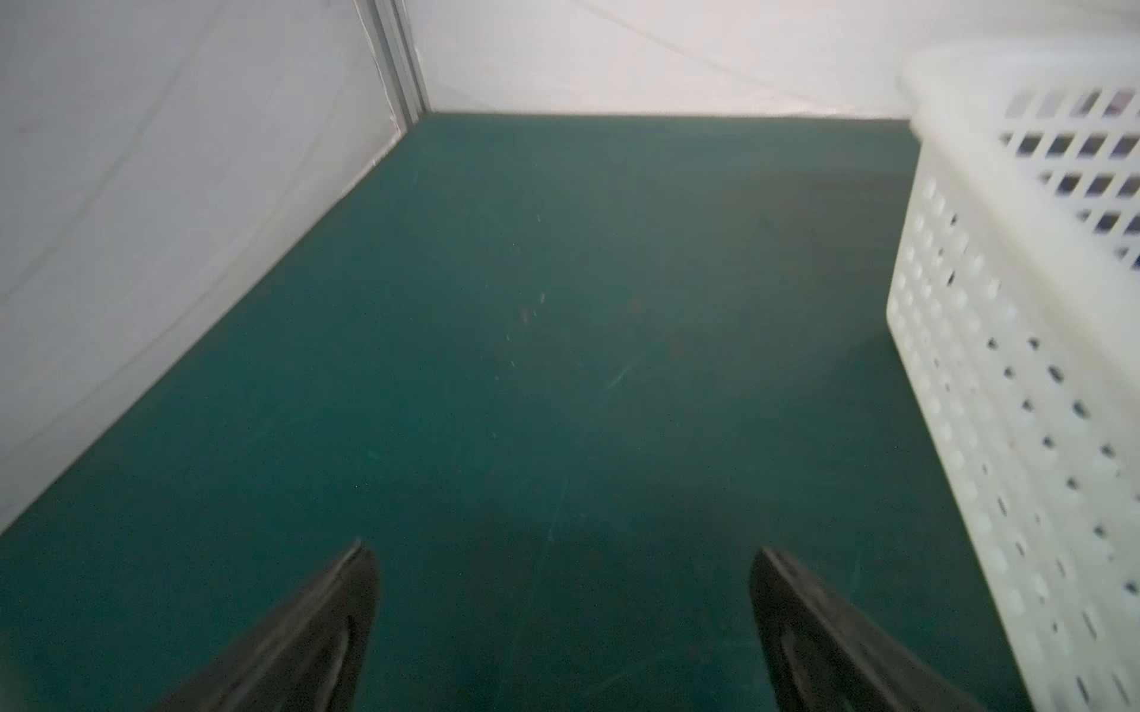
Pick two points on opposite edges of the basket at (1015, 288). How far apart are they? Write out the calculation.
Real size ≈ 19.9 cm
Opposite edges: (1013, 40), (1013, 651)
Apparent size = 651 − 40 = 611 px
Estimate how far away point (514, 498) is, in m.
0.164
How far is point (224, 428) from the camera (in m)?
0.197
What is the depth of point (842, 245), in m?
0.247
